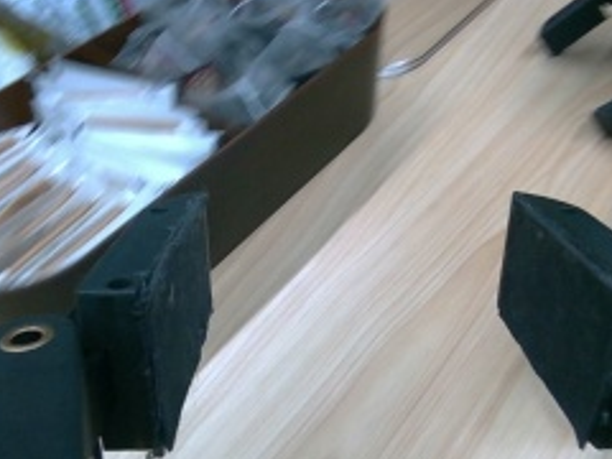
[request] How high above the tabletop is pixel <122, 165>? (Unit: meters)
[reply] about 0.050 m
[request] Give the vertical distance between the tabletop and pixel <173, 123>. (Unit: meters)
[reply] about 0.053 m
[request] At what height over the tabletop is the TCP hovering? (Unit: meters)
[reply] about 0.122 m
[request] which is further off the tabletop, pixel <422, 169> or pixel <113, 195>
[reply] pixel <113, 195>
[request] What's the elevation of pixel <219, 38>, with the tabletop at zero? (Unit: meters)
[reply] about 0.066 m
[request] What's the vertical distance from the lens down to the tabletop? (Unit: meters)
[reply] about 0.215 m
